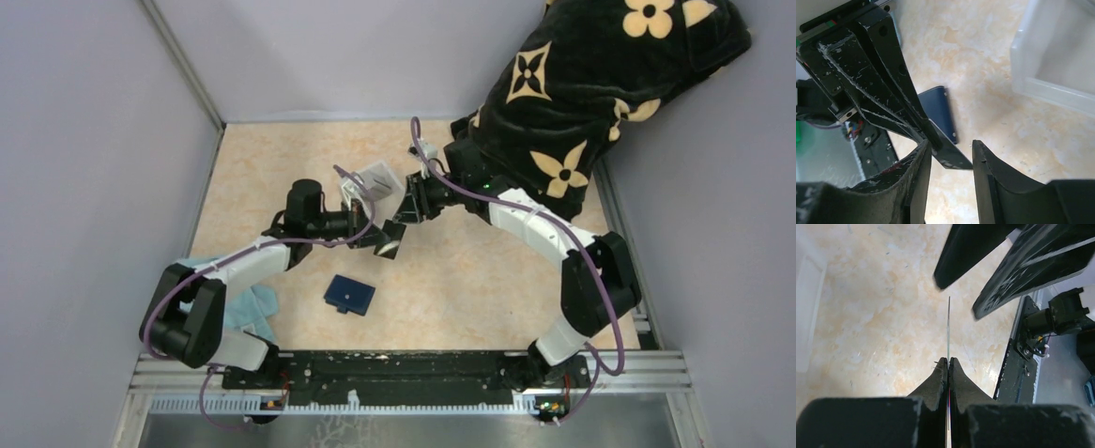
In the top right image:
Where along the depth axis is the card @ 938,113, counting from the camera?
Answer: It's about 0.359m away.
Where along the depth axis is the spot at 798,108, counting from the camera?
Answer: It's about 0.402m away.
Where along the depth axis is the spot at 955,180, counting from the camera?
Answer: It's about 0.351m away.
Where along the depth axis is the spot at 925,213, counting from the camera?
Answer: It's about 0.385m away.
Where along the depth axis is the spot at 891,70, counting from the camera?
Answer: It's about 0.162m away.
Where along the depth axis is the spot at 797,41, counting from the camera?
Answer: It's about 0.128m away.
